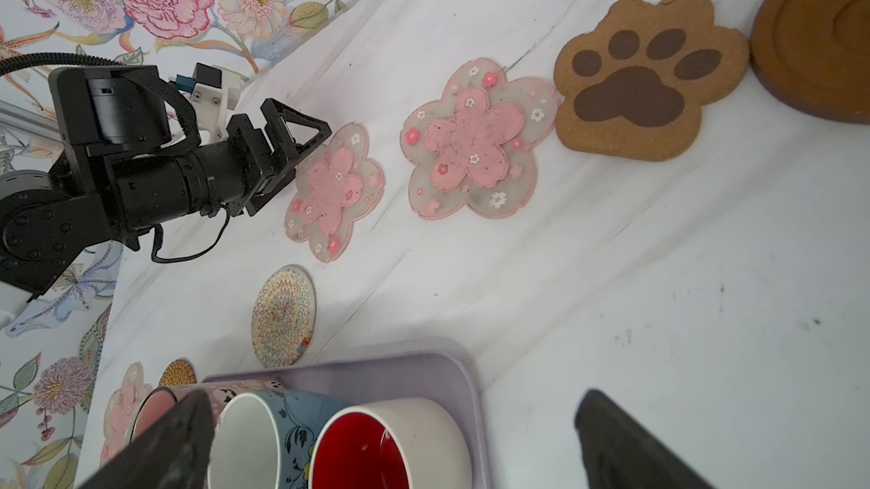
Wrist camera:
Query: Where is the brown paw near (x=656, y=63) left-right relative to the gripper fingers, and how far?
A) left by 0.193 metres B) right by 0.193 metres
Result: B) right by 0.193 metres
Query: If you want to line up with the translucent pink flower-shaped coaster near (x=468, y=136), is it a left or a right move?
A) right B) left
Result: A) right
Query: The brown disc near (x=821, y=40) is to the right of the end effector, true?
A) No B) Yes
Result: B) Yes
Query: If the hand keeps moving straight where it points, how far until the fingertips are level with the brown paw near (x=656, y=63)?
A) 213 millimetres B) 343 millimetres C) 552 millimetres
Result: A) 213 millimetres
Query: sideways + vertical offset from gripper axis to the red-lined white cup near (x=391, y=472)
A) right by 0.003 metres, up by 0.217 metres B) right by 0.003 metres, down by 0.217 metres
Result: B) right by 0.003 metres, down by 0.217 metres
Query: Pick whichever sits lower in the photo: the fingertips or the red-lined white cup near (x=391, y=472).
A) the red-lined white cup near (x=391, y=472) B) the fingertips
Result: A) the red-lined white cup near (x=391, y=472)
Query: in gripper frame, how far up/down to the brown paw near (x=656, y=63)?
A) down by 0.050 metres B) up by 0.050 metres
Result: B) up by 0.050 metres
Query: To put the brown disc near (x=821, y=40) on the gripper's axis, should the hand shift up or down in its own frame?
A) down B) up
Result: B) up
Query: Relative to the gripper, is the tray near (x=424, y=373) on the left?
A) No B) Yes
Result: A) No
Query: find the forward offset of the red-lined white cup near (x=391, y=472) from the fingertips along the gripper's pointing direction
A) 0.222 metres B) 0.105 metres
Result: B) 0.105 metres
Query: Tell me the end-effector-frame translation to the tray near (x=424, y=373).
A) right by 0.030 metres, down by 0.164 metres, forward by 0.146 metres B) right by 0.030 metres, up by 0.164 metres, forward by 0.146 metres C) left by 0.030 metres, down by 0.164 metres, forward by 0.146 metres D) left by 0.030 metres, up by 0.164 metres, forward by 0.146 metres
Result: A) right by 0.030 metres, down by 0.164 metres, forward by 0.146 metres
